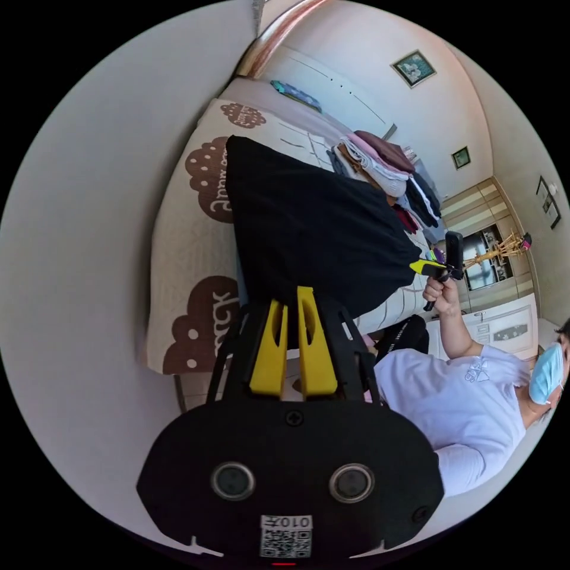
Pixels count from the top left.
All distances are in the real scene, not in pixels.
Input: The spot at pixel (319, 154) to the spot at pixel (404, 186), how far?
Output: roughly 52 centimeters
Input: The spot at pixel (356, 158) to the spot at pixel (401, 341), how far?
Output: roughly 99 centimeters
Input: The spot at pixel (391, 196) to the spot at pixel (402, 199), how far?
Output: roughly 16 centimeters
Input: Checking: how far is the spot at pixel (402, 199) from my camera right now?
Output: The camera is 85 centimeters from the spot at pixel (402, 199).
